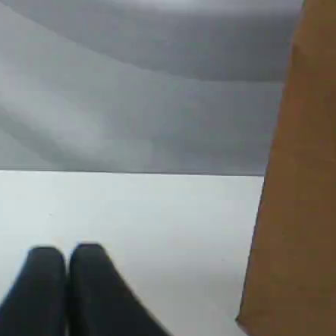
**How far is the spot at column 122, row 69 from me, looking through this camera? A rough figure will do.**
4 ft

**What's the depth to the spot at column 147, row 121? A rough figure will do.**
4 ft

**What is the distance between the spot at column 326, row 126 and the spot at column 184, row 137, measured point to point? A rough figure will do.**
3 ft

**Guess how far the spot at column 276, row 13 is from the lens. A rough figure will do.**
4 ft

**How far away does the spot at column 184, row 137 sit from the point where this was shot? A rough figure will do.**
4 ft

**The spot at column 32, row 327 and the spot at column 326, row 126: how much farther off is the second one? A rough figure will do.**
1 ft

